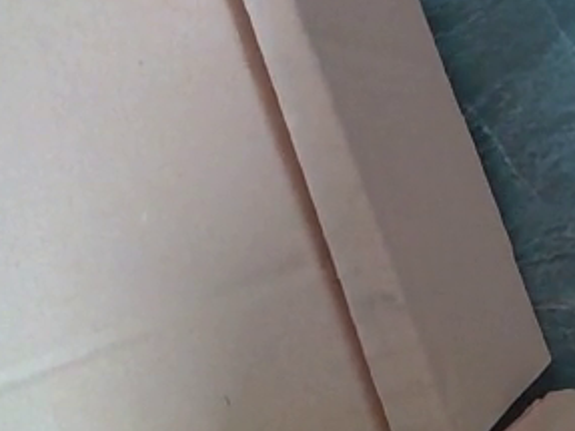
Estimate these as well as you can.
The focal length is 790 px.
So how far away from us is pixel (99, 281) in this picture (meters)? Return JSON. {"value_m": 0.106}
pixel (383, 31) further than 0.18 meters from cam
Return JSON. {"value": false}
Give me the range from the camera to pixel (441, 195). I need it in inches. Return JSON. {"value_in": 3.8}
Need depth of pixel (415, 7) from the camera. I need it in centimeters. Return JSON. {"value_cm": 11.2}
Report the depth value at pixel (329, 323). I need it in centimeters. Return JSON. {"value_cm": 8.5}
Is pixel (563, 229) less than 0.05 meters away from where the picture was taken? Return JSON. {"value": false}
